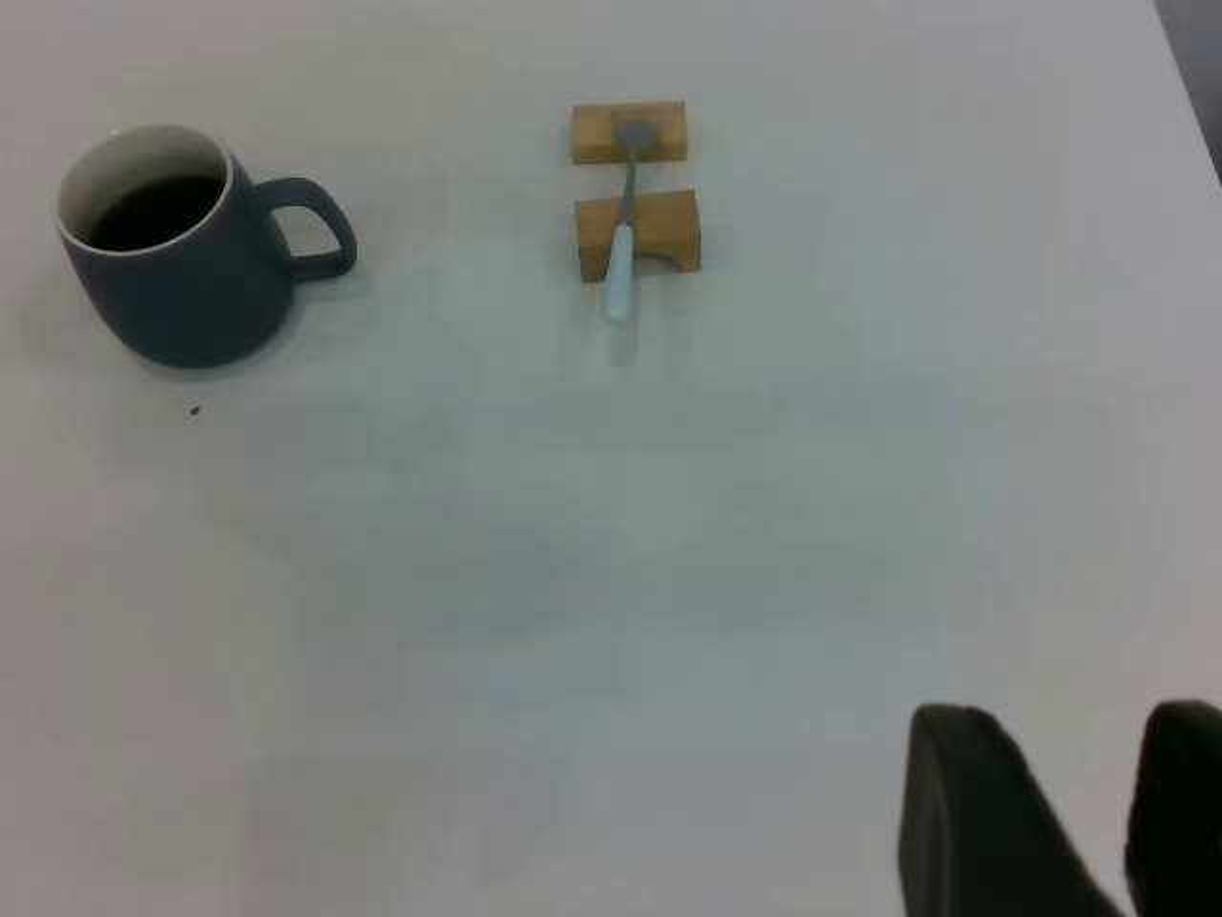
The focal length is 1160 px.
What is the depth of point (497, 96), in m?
0.653
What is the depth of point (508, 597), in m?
0.504
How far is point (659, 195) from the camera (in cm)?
57.6
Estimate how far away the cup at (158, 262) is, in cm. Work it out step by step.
True size ≈ 9.4 cm
Edge pixels: (100, 313), (251, 182)
Apparent size = √((251 - 100)² + (313 - 182)²) = 200 px
Depth = focal length · true size / apparent size = 1160 · 9.4 / 200 = 54.5 cm
